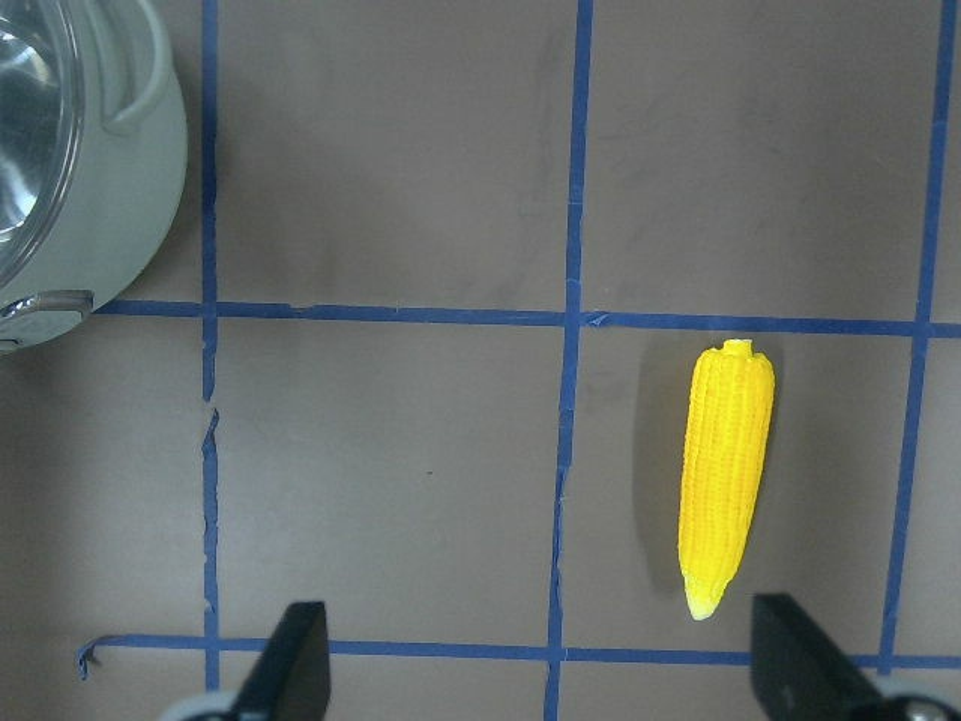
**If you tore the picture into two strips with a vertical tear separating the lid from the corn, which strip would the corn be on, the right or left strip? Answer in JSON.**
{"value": "right"}

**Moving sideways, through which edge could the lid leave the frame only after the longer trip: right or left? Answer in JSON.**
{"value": "right"}

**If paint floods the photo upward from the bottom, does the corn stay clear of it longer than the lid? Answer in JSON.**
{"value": "no"}

